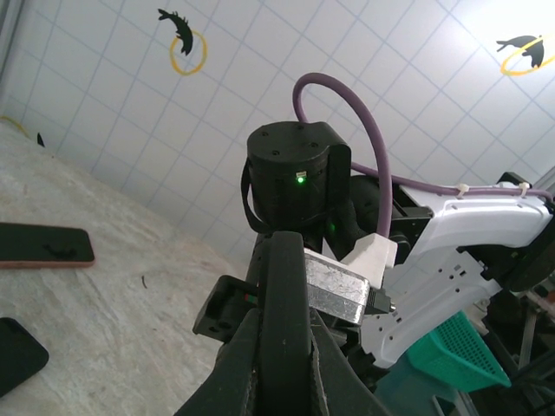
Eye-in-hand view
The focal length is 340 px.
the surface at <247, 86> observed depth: 26 in
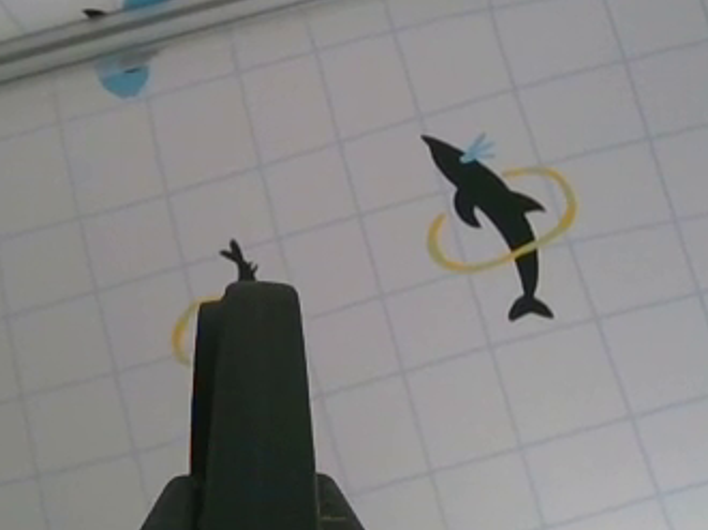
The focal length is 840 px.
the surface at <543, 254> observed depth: 30 in
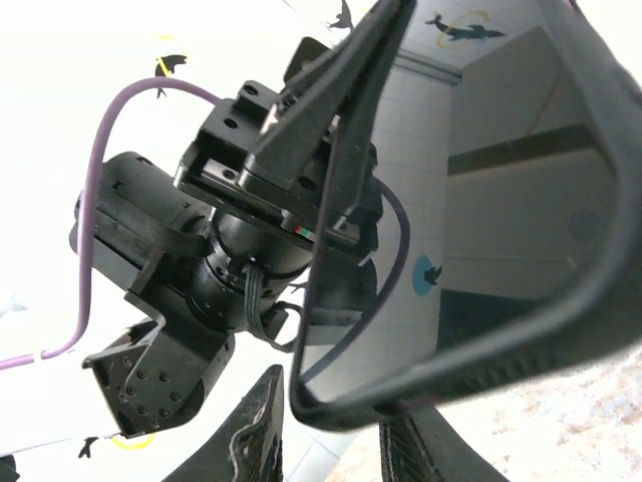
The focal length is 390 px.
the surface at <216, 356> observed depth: 9 in
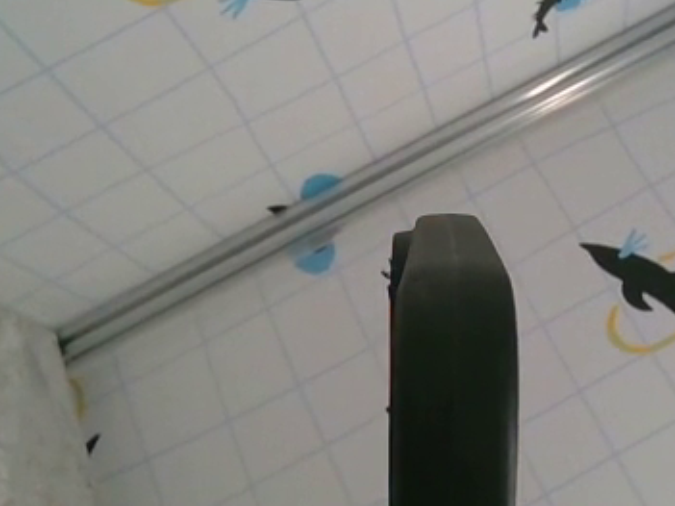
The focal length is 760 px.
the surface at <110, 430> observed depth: 32 in
